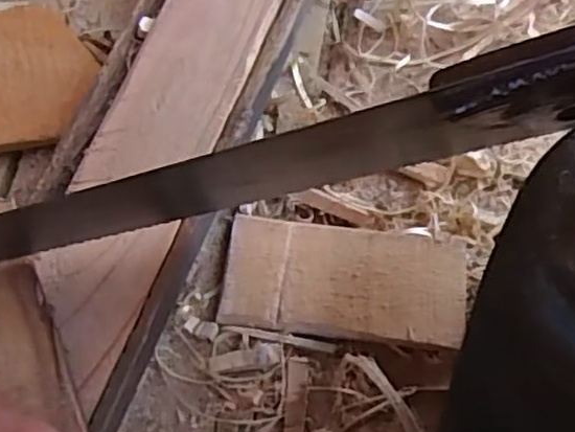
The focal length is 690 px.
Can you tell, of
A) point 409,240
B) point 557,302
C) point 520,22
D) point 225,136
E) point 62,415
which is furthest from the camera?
point 520,22

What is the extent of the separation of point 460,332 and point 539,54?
7.01 inches

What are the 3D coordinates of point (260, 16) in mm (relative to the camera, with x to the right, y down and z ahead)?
(-15, -110, 382)

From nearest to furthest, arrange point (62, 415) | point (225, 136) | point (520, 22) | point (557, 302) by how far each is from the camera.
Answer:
point (557, 302), point (62, 415), point (225, 136), point (520, 22)

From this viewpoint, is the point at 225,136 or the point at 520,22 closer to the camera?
the point at 225,136

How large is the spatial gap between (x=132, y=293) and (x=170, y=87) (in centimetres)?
11.1

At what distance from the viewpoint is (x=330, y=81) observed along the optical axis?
17.55 inches

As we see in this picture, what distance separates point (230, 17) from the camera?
1.244 ft

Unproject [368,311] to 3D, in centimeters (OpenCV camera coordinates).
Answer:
(4.3, 5.1, 37.5)

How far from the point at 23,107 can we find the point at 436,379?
27.4 cm

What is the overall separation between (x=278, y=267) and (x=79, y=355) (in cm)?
11.8

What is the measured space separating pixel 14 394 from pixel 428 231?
0.24 m

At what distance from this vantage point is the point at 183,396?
0.36 meters

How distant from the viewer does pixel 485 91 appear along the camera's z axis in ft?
0.79

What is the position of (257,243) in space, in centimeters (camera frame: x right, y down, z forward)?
(-1.7, 1.5, 38.3)

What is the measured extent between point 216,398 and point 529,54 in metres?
0.23

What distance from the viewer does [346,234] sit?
1.271 feet

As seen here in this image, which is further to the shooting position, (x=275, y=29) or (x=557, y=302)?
(x=275, y=29)

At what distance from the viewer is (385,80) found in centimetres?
44.8

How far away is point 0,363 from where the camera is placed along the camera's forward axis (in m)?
0.29

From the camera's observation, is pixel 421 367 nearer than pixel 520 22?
Yes

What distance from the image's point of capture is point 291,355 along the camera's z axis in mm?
370

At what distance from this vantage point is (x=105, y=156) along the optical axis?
341 millimetres
